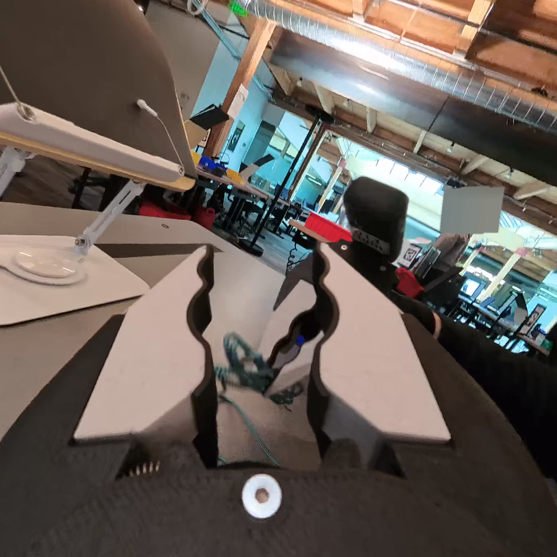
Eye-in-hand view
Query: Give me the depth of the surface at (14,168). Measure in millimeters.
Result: 264 millimeters.
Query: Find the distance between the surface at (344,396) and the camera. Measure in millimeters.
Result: 69 millimeters.
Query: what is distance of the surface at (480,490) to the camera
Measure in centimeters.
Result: 5.5 centimeters.
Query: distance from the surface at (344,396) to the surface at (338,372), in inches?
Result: 0.3 inches.
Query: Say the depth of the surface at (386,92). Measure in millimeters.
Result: 4063 millimeters.
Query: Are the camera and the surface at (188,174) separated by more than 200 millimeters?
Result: Yes.
